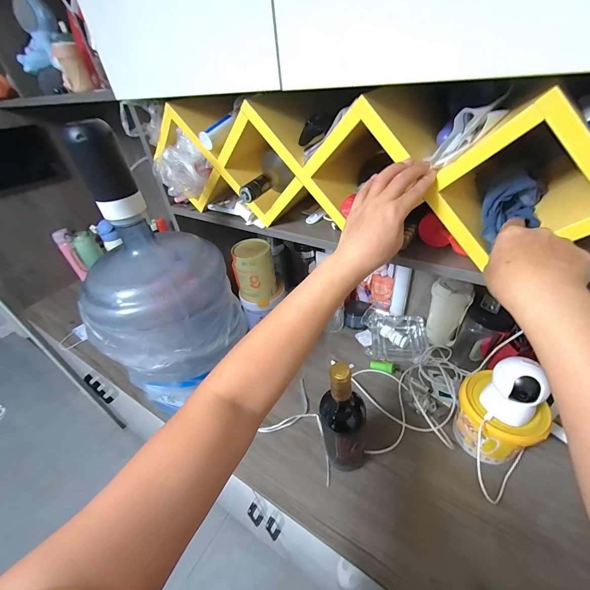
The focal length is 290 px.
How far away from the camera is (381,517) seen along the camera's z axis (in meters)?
0.505

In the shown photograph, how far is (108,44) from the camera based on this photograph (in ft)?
1.858

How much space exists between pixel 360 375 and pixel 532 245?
53.7cm

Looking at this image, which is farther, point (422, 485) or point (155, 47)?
point (155, 47)

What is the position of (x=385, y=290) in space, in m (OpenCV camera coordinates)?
(0.259, -0.014, 0.840)

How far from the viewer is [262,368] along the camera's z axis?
30.1 cm

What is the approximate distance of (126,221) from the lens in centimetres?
47.0

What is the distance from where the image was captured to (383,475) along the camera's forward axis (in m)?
0.555

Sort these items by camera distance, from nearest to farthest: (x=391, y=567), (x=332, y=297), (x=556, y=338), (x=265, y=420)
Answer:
(x=556, y=338) → (x=332, y=297) → (x=391, y=567) → (x=265, y=420)

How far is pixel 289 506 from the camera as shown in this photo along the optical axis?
1.729ft

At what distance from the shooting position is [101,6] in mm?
532

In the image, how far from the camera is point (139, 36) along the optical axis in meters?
0.618

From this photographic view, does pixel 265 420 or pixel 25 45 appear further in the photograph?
pixel 25 45

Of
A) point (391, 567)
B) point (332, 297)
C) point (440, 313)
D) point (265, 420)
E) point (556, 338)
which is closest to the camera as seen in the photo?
point (556, 338)

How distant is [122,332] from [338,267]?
0.362 m

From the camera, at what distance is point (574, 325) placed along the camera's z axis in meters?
0.210

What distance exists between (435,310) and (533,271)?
506 mm

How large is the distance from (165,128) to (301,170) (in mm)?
310

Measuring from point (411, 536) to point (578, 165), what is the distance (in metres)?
0.564

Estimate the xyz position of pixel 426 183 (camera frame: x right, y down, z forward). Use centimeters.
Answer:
(15.7, -13.2, 34.8)

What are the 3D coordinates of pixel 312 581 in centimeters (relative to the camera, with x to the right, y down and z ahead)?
(6.5, 106.9, 109.4)

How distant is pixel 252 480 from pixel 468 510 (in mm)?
383
